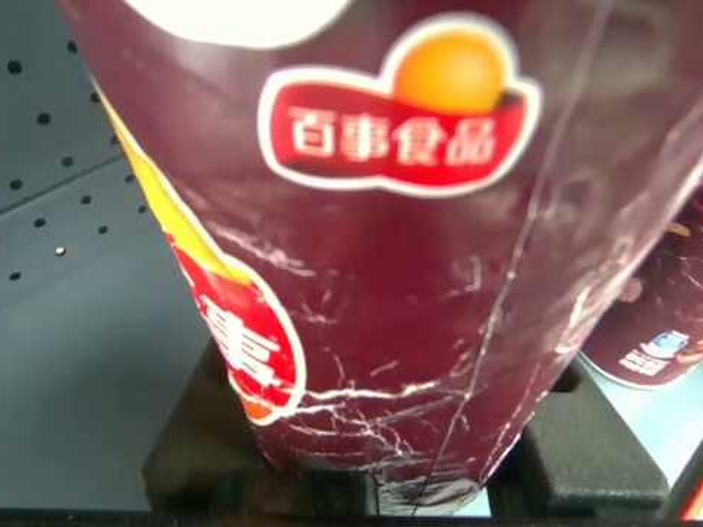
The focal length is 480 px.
How far is the surface at (114, 463) from where the picture was taken? (Unit: centimetres)
=> 20.1cm
So how far away from us is the surface at (84, 335) in this picture? (Unit: centimetres)
=> 23.6cm
distance from camera to the surface at (10, 318)? (Unit: centimetres)
=> 23.5cm
camera to the surface at (95, 362) distance pls
(Unit: centimetres)
=> 22.9cm
